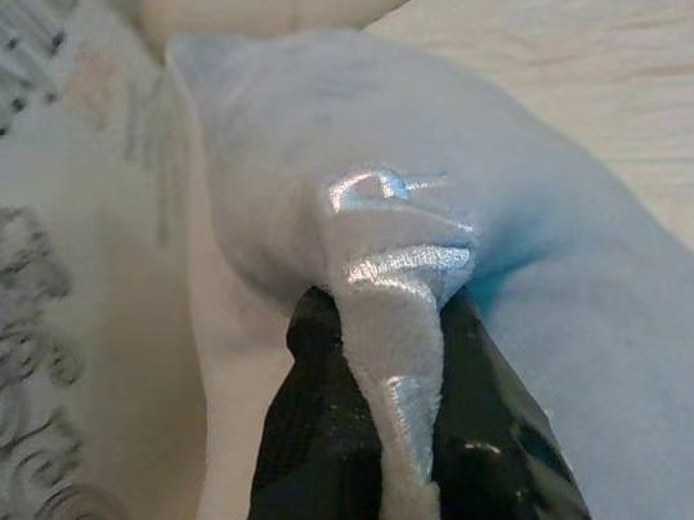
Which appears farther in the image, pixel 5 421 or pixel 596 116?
pixel 596 116

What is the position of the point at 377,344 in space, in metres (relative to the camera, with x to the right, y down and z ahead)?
(0.004, 0.010, 0.062)

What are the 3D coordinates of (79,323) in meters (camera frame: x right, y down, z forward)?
(-0.124, 0.030, 0.245)

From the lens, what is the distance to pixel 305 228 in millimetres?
80

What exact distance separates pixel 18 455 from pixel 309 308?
0.540 feet

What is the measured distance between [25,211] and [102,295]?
5.5 centimetres

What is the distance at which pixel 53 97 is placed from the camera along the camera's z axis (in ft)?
1.159

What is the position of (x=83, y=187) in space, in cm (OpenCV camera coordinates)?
(-15.8, -4.4, 31.8)

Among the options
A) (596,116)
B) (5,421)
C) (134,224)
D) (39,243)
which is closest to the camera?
(5,421)

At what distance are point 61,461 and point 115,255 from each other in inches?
5.21

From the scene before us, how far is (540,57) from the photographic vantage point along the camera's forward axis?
0.684 m

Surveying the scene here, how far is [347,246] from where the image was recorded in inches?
2.72

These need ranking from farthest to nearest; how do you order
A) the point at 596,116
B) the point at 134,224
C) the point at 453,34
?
the point at 453,34
the point at 596,116
the point at 134,224

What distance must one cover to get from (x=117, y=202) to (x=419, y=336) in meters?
0.320

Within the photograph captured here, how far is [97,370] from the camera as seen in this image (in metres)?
0.235

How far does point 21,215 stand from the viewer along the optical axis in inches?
10.13

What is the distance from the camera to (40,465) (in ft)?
0.611

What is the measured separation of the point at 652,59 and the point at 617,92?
0.069 m

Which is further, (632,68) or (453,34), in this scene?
(453,34)

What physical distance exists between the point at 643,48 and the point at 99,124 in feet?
1.935

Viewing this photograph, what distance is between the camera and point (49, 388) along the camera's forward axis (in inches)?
8.22

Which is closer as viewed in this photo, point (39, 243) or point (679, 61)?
point (39, 243)

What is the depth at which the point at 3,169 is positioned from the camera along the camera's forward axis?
26.5 cm
